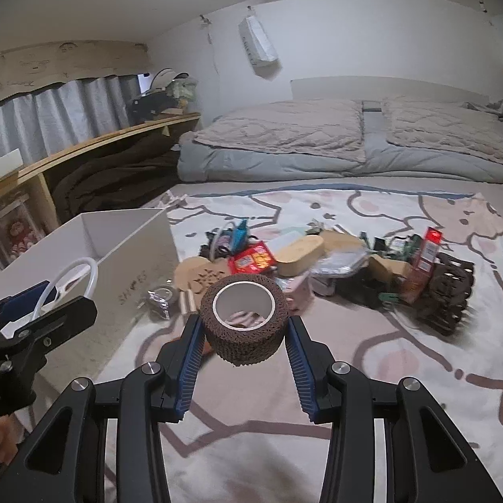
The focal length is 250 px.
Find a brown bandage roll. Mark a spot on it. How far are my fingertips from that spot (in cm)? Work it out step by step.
Where the fingertips would meet: at (247, 327), depth ≈ 12.9 cm
Brown bandage roll: at (237, 293), depth ≈ 12.4 cm
Ahead = object depth − fingertip depth = 12.4 − 12.9 = -0.5 cm
Right of the fingertips ≈ -0.5 cm
Down from the fingertips ≈ -1.9 cm
Total distance = √(ahead² + right² + down²) = √((-0.5)² + (-0.5)² + (-1.9)²) = 2.0 cm
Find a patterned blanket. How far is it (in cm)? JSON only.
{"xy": [244, 442], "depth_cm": 16.8}
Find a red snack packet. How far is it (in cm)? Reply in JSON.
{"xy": [253, 261], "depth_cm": 36.2}
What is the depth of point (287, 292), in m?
0.283
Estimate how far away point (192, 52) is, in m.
1.034
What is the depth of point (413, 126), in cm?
66.6
